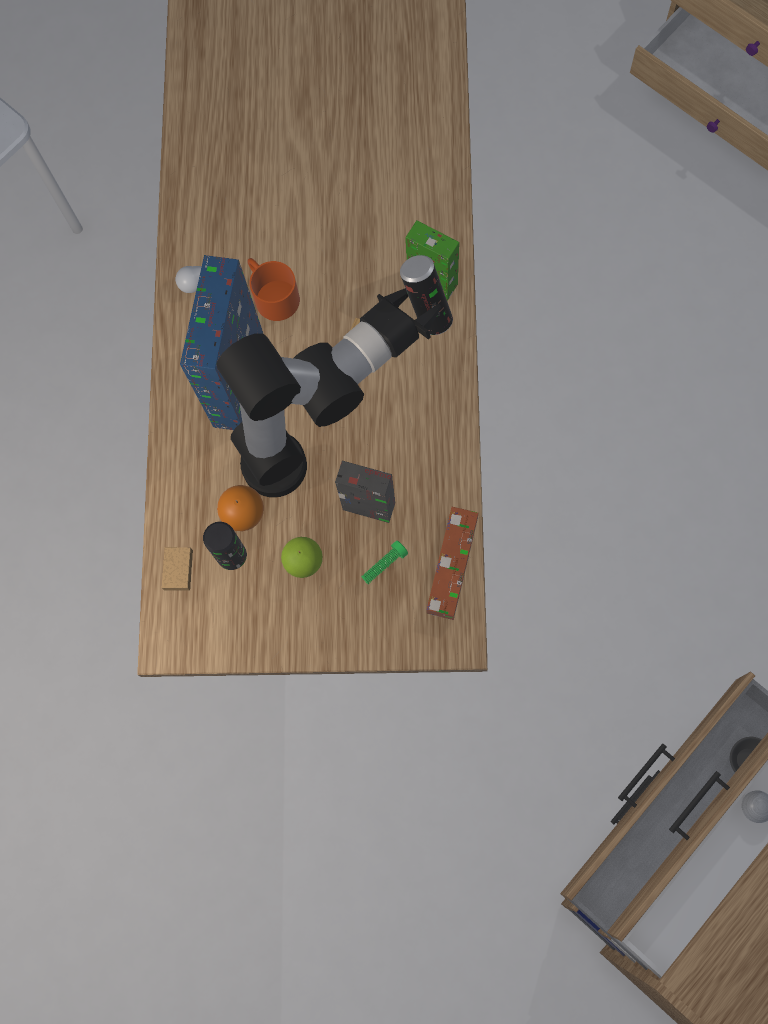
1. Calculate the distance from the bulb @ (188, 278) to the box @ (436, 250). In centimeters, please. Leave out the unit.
46
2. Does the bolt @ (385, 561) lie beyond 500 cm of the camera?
No.
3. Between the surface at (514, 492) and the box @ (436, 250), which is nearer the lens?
box @ (436, 250)
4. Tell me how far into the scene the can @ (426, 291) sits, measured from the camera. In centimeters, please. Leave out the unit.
181
